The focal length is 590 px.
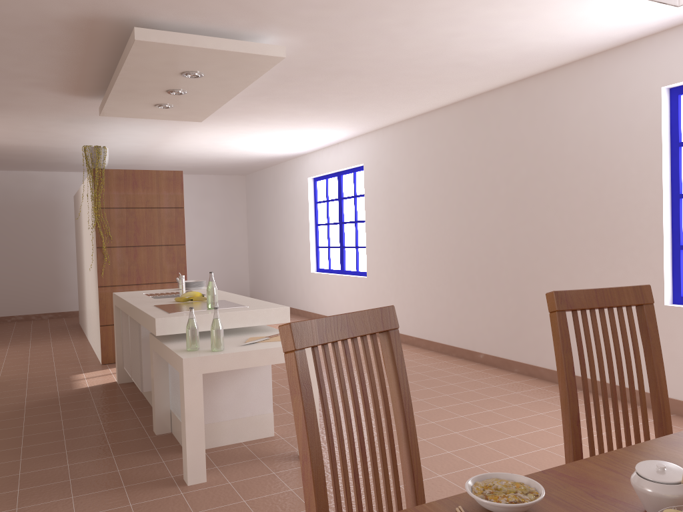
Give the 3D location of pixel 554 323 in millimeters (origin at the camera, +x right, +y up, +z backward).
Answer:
(580, -184, -1610)

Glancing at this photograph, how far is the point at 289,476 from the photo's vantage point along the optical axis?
10.0 feet

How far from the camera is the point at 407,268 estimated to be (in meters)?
6.63

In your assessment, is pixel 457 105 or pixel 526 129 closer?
pixel 526 129

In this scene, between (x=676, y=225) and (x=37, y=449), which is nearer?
(x=37, y=449)

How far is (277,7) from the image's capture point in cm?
324

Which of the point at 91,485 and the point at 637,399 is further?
the point at 637,399

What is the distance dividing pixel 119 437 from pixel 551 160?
148 inches

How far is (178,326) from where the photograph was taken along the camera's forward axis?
341cm

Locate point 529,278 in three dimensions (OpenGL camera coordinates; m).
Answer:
(1.59, -0.19, -4.98)

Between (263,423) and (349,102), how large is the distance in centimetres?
319

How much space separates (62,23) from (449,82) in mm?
2964

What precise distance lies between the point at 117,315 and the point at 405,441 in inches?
172

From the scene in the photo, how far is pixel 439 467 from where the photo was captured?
3.12 m

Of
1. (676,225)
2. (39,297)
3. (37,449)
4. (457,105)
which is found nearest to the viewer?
(37,449)

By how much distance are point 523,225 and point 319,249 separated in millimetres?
4446

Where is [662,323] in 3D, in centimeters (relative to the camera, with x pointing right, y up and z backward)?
(213, -45, -393)

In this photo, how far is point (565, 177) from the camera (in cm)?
460

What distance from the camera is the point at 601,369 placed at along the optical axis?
163cm

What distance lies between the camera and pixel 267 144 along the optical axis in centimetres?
789

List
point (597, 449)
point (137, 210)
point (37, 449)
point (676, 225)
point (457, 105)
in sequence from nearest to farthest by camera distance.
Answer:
point (597, 449), point (37, 449), point (676, 225), point (457, 105), point (137, 210)

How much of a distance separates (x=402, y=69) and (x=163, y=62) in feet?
5.90

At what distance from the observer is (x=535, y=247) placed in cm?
490
